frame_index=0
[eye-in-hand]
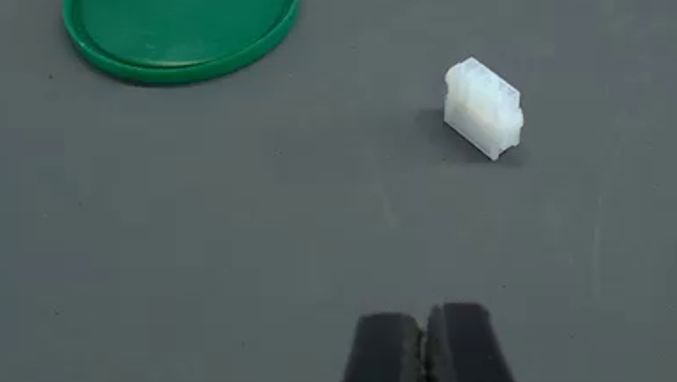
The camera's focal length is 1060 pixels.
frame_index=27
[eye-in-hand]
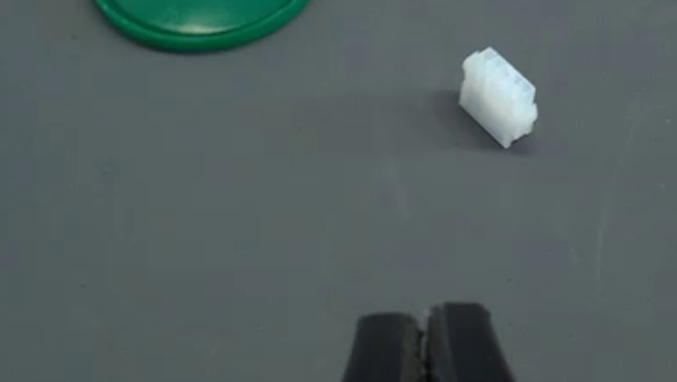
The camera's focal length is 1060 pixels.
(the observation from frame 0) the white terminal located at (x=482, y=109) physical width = 3 cm
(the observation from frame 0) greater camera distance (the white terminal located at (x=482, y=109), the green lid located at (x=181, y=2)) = the green lid
